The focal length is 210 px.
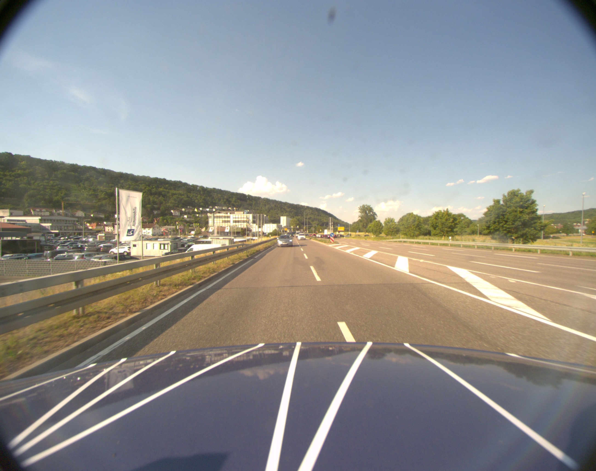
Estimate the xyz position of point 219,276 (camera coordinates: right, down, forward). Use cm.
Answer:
(-300, 145, 793)

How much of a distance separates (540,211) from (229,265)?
144ft

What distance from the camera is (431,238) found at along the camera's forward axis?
36453 mm

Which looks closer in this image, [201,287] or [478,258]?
[201,287]

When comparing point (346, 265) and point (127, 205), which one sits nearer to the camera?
point (346, 265)

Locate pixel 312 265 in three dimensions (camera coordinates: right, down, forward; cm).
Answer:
(58, 121, 910)

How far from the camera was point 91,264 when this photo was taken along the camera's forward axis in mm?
19639

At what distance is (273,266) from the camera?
34.1ft

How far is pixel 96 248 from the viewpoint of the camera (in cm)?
4084

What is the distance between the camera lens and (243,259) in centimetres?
1256

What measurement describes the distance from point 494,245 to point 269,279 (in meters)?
25.4

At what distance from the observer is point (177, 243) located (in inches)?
1476

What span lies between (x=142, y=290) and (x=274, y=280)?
3.71m

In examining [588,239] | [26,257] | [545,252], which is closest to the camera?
[545,252]

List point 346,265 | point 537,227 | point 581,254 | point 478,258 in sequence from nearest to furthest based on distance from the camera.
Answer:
1. point 346,265
2. point 478,258
3. point 581,254
4. point 537,227

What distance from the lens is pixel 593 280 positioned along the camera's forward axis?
652cm

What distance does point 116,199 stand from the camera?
1562 centimetres

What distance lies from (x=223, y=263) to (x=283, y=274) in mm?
4082

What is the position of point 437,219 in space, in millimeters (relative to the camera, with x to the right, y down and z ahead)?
(32933, -4396, 49884)

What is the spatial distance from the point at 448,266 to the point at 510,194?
36.8 meters

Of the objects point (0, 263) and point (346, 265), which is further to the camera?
point (0, 263)

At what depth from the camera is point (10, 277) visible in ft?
58.9

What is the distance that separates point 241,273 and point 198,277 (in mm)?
1841
